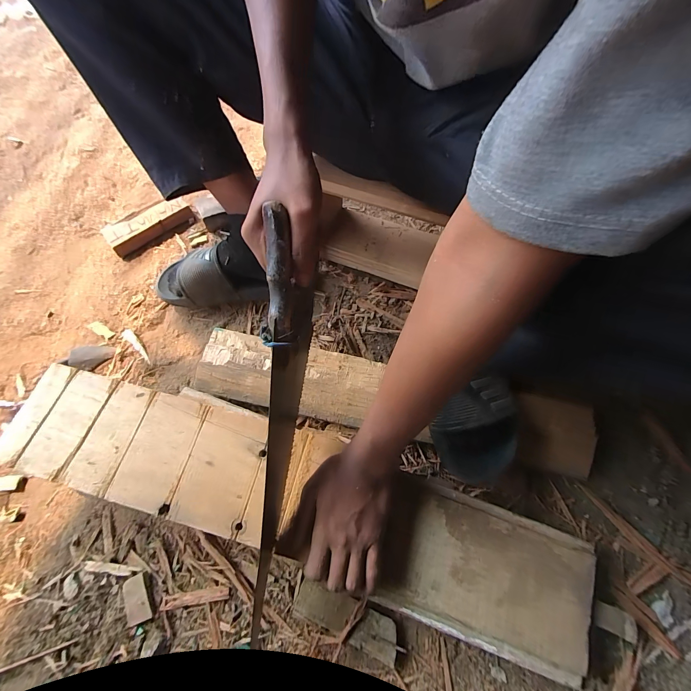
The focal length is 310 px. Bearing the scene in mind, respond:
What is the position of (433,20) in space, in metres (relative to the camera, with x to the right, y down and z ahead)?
(0.049, -0.180, 0.171)

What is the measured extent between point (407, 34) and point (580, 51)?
0.527 ft

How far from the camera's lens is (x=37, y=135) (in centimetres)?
71.8

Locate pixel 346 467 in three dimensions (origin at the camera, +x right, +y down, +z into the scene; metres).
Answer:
(0.001, 0.127, 0.320)

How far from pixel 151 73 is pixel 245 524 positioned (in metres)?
0.506

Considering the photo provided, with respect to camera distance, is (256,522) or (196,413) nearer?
(256,522)

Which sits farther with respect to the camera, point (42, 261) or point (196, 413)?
point (42, 261)

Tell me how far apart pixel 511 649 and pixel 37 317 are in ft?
2.671

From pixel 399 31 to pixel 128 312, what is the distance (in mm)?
556

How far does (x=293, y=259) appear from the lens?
260 millimetres

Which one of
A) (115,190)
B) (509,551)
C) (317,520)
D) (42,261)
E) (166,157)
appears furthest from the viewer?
(115,190)

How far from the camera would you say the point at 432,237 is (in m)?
0.612

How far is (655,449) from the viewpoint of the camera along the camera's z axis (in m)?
0.439

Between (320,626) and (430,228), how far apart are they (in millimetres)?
640

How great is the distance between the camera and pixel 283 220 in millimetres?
246

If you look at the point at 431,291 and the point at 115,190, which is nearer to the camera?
the point at 431,291

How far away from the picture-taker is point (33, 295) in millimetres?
547

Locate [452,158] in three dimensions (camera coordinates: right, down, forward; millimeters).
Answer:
(88, -155, 254)

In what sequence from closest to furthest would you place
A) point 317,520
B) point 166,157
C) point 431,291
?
1. point 431,291
2. point 317,520
3. point 166,157

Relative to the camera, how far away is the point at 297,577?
15.20 inches

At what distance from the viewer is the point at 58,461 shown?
0.359m

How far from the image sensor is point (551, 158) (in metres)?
0.107

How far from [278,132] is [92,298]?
0.505 meters
